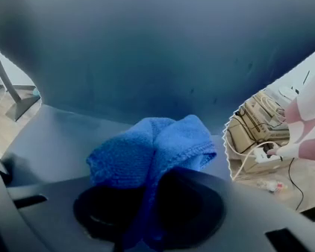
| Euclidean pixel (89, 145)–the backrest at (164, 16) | 177 millimetres |
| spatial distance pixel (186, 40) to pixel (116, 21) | 68 millimetres |
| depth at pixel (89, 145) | 145 millimetres |
